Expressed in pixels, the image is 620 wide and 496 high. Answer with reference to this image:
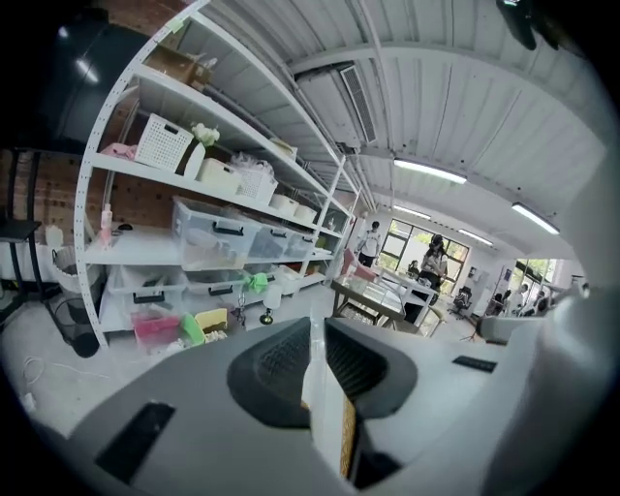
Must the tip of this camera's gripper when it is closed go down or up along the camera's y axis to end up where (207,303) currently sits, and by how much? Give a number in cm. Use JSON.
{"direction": "down", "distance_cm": 32.6}

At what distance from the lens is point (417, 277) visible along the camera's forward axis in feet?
6.812

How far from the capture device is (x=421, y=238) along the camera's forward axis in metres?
5.058

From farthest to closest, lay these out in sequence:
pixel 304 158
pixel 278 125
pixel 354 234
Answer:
pixel 354 234, pixel 304 158, pixel 278 125

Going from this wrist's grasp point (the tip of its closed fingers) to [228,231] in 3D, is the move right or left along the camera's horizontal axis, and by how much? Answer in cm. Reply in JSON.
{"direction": "left", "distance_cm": 42.2}

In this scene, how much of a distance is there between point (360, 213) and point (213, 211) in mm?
5113

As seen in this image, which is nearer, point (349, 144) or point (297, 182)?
point (297, 182)

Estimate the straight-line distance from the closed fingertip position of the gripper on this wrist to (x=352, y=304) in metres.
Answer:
1.595

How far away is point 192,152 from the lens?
0.570 metres

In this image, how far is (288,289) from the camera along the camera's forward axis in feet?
5.146

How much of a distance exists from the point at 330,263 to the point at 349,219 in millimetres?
908

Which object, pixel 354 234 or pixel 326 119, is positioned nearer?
pixel 326 119

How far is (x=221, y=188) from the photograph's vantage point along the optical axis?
76.8cm

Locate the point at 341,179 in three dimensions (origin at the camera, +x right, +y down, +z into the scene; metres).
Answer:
(0.462, -1.077, 2.164)

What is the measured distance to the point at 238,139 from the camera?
0.826m

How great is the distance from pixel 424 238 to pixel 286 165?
612.3 centimetres

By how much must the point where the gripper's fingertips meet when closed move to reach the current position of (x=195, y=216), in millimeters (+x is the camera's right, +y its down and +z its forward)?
(-512, -188, 414)

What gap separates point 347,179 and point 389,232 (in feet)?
14.660

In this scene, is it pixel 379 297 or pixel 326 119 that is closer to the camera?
pixel 379 297

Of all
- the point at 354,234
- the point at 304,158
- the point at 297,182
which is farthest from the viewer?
the point at 354,234

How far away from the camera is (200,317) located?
0.764 meters

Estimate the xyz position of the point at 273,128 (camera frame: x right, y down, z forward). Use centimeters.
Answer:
(-41.2, -127.8, 127.9)

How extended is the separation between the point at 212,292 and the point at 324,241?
2.101 m

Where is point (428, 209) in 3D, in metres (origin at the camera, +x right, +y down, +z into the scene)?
(3.504, -1.146, 3.649)

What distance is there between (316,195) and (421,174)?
260.3cm

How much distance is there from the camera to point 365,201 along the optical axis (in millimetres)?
4768

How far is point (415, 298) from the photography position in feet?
5.947
